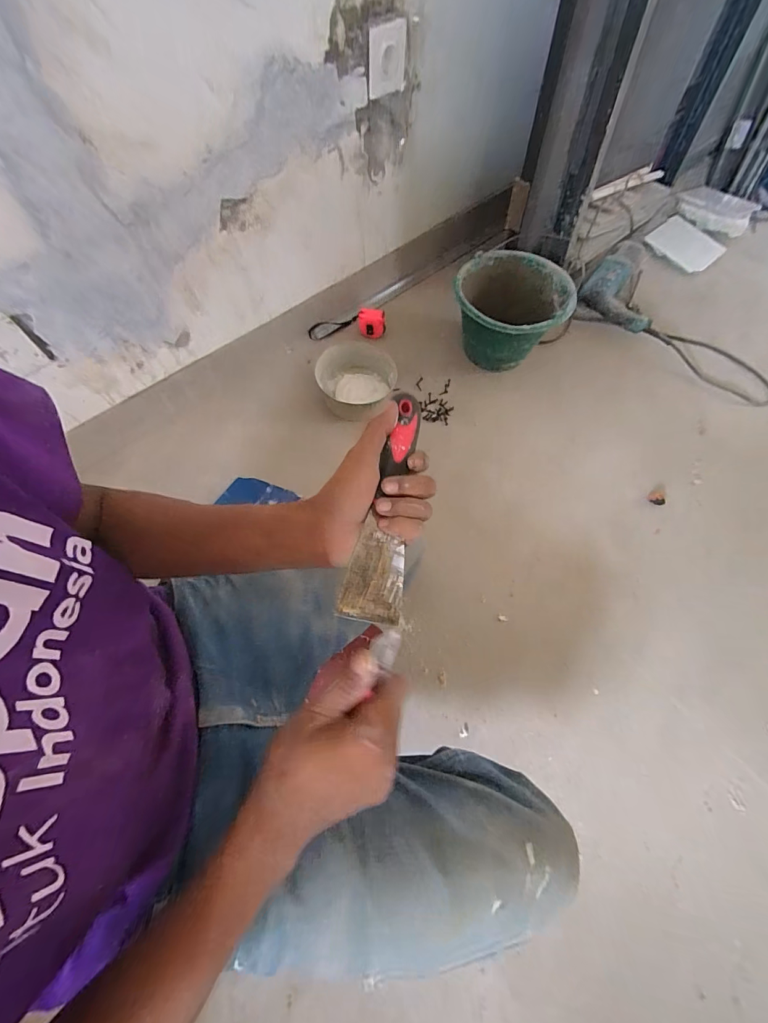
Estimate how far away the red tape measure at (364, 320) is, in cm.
104.7
